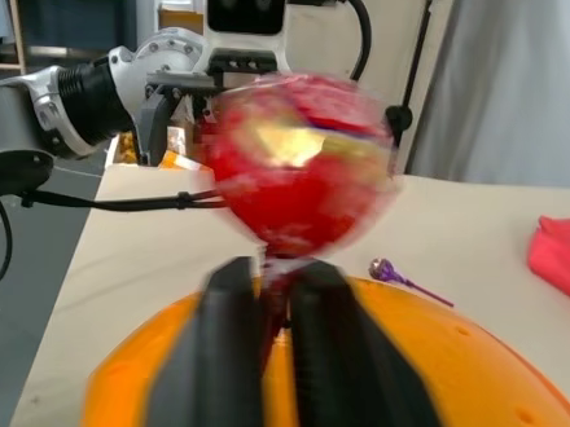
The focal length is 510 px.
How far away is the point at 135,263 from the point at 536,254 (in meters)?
0.426

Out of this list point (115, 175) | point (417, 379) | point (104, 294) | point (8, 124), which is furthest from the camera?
point (115, 175)

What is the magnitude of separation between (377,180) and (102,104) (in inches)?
12.64

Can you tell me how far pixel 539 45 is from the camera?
1065 mm

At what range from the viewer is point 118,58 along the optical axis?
352 mm

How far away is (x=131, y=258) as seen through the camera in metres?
0.489

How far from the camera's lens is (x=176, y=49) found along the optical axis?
34.2cm

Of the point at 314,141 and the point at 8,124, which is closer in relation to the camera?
the point at 314,141

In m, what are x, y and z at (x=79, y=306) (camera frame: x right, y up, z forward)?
(-0.176, -0.079, 0.420)

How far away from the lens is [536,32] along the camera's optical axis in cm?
107.2

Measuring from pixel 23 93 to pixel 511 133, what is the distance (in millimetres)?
1036

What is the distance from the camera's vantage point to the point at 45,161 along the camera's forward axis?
0.353m

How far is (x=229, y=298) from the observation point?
0.083 metres

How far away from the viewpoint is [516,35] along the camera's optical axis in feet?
3.730

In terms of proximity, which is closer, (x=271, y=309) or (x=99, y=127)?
(x=271, y=309)

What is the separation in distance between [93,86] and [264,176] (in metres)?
0.313

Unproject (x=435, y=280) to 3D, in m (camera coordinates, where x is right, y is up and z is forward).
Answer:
(0.157, -0.070, 0.543)

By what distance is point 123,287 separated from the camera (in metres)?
0.453

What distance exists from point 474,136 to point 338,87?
4.241 ft

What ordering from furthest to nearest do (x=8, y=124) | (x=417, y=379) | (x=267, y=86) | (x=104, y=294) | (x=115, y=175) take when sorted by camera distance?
(x=115, y=175) > (x=104, y=294) > (x=8, y=124) > (x=267, y=86) > (x=417, y=379)

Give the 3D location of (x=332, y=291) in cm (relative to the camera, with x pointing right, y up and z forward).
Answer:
(0.8, -1.3, 8.4)

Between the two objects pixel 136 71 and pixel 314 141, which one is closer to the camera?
pixel 314 141
